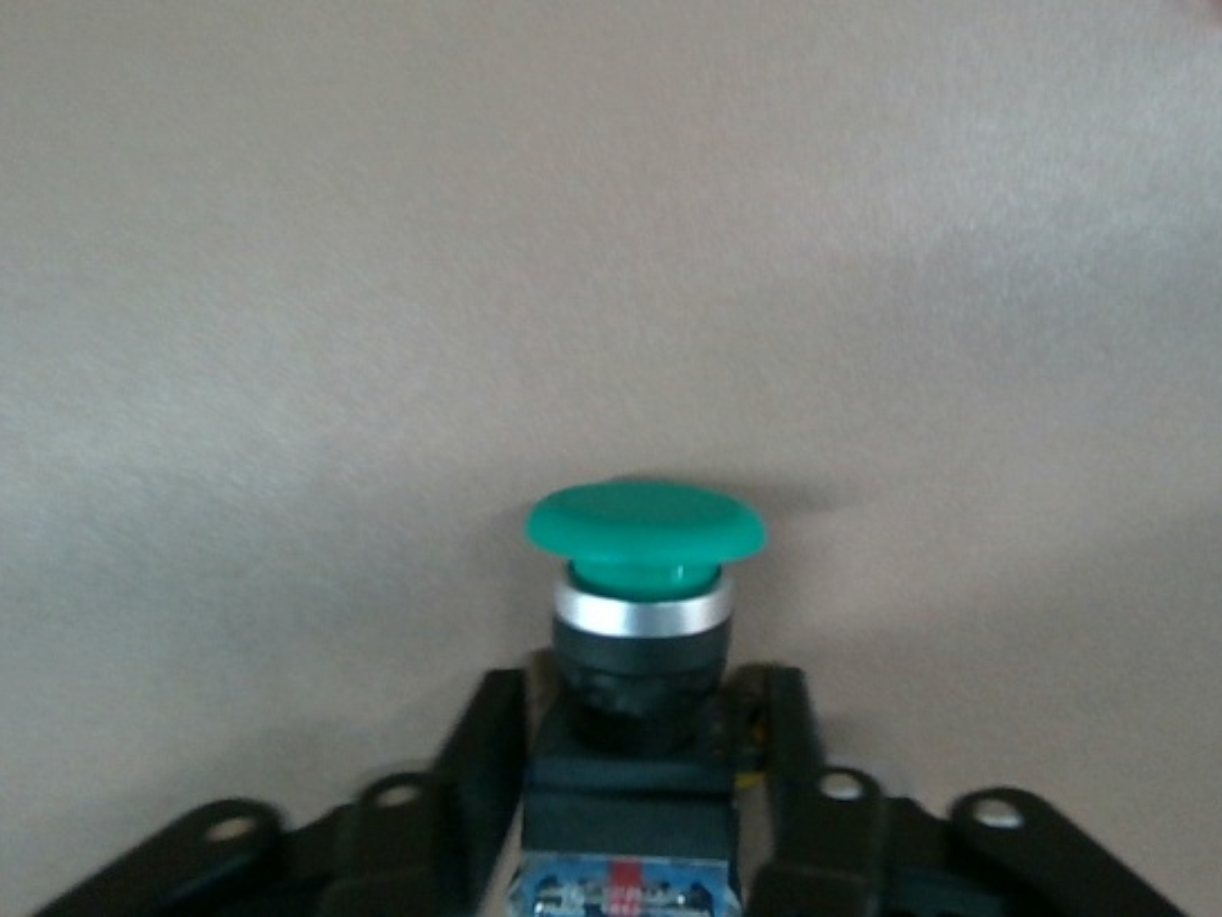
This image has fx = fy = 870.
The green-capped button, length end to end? 38 mm
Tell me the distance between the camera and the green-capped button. 136 mm
